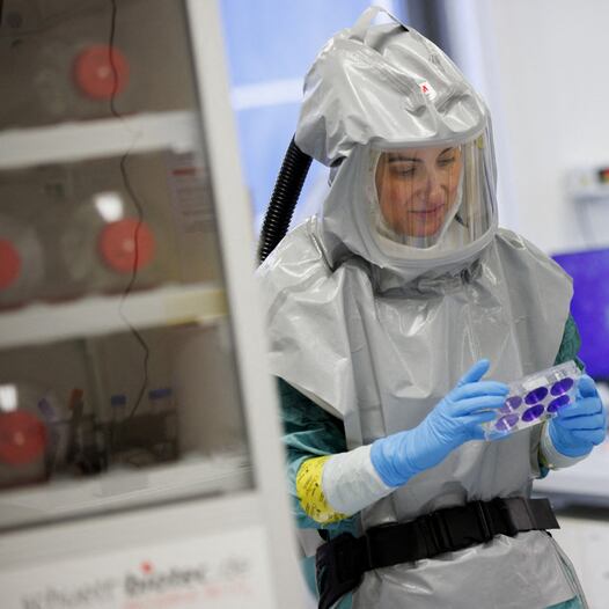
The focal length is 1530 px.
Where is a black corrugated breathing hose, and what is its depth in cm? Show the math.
Pixel: (284, 198)
Opposite edges: (263, 261), (298, 146)
Size in pixels = √((298 - 263)² + (261 - 146)²) = 120 px
Actual size ≈ 18.9 cm
Distance from the camera = focal length × actual size / size in pixels = 1530 × 18.9 / 120 = 241.0 cm
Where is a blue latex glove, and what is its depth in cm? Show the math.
Pixel: (440, 428)
Opposite edges: (380, 476), (499, 382)
Size in pixels = √((499 - 380)² + (476 - 382)²) = 152 px
Actual size ≈ 20.3 cm
Distance from the camera = focal length × actual size / size in pixels = 1530 × 20.3 / 152 = 204.3 cm
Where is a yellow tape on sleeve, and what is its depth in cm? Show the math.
Pixel: (315, 492)
Opposite edges: (306, 460), (324, 523)
Size in pixels = √((324 - 306)² + (523 - 460)²) = 66 px
Actual size ≈ 9.0 cm
Distance from the camera = focal length × actual size / size in pixels = 1530 × 9.0 / 66 = 208.6 cm
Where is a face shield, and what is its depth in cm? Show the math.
Pixel: (428, 198)
Opposite edges: (366, 222), (489, 175)
Size in pixels = √((489 - 366)² + (222 - 175)²) = 132 px
Actual size ≈ 18.9 cm
Distance from the camera = focal length × actual size / size in pixels = 1530 × 18.9 / 132 = 219.1 cm
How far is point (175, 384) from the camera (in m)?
1.90
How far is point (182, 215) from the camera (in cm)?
182.5
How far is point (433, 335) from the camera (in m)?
2.21
